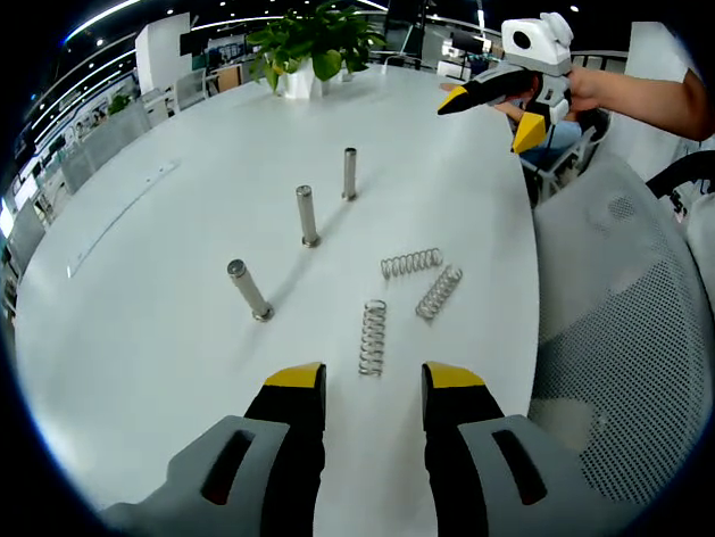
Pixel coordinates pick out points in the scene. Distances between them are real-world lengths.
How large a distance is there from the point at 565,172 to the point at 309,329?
340.1 cm

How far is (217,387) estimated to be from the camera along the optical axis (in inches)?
5.31

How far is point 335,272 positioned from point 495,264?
0.501 feet

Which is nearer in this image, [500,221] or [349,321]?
[349,321]

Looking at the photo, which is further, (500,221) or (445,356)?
(500,221)

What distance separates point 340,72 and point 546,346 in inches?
40.27

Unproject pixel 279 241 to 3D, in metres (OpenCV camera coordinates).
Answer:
(-0.073, -0.025, 0.216)

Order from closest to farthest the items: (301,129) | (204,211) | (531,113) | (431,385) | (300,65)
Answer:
(431,385) < (531,113) < (204,211) < (301,129) < (300,65)

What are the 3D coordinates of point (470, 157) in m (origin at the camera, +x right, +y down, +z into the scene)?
(0.190, -0.189, 0.347)

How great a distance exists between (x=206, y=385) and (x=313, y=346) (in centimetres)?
8.9

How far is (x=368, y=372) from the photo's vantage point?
150mm

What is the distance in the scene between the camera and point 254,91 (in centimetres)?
65.9

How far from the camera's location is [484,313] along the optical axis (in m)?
0.18

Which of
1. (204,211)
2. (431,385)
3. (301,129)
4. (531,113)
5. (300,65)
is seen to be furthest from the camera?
(300,65)

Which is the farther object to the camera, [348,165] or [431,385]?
[348,165]

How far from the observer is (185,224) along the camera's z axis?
0.23 meters

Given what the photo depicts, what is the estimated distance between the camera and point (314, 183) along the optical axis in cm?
27.1

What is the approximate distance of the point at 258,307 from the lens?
0.516 ft

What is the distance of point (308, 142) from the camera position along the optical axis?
0.34 m

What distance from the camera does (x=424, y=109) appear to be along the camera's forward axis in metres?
0.51

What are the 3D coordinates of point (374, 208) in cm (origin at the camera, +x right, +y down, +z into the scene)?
(1.8, -6.3, 24.8)

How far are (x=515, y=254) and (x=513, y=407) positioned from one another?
0.524 feet

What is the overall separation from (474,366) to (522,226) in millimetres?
197
